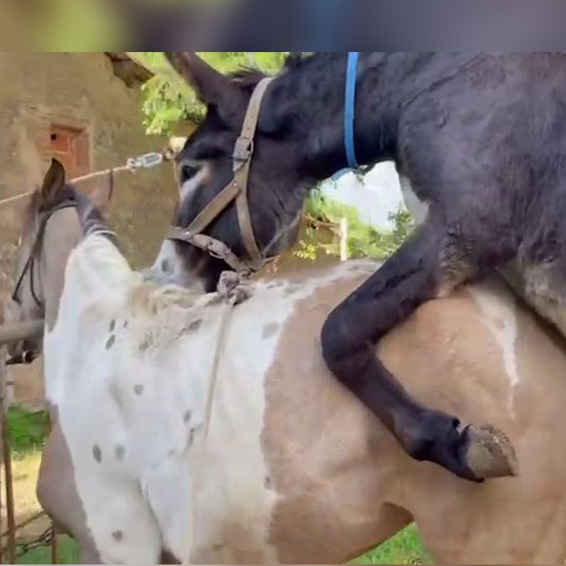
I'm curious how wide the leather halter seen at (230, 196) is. around 0.19 metres
